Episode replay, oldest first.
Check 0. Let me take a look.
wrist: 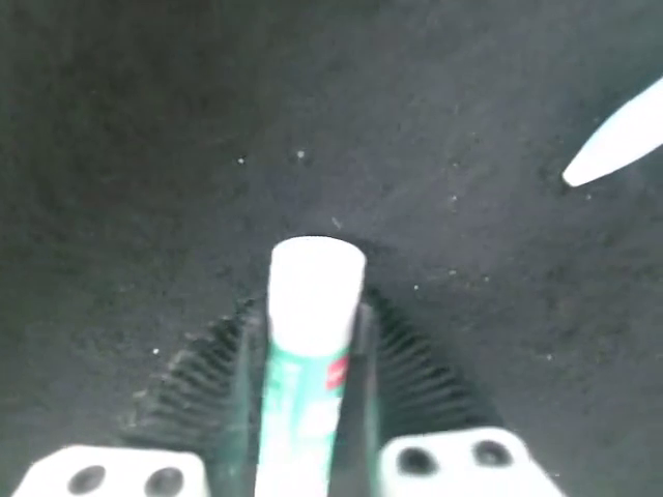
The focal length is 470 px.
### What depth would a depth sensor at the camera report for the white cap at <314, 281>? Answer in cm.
around 11.4 cm

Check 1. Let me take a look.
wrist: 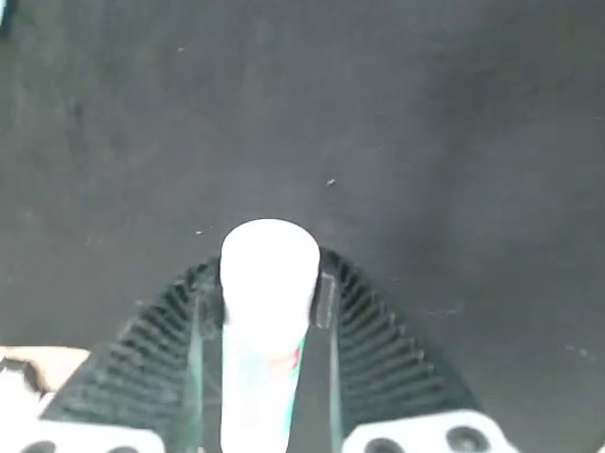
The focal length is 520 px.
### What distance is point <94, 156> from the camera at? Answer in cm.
around 20.4 cm

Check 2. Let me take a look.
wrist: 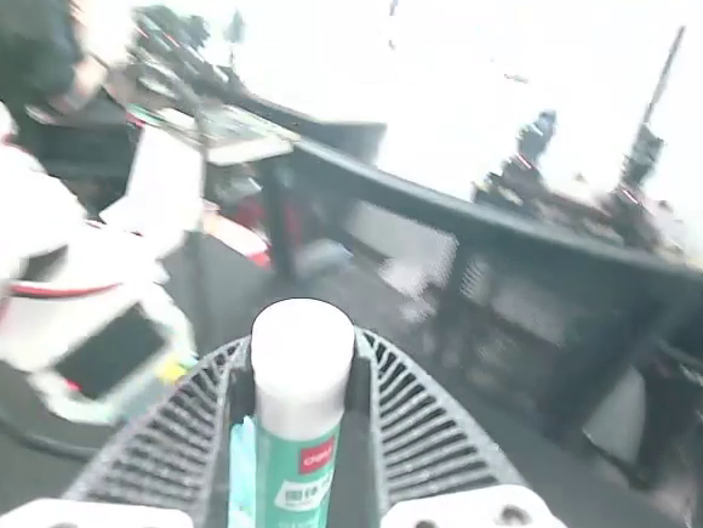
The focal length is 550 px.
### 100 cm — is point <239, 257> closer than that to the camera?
yes

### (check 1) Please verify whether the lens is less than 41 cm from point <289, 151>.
yes

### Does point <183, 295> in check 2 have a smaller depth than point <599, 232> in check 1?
no

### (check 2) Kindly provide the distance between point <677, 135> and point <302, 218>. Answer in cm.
around 110.3 cm

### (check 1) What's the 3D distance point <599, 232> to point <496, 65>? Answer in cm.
around 8.6 cm

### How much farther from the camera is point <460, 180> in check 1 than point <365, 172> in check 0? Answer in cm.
9.2 cm

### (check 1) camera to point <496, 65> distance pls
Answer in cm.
around 18.6 cm

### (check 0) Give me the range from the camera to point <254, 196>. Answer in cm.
around 11.8 cm

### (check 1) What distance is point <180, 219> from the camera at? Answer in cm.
around 21.6 cm

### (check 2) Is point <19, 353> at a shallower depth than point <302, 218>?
yes

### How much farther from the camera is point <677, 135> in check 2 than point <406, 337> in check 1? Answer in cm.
121.1 cm

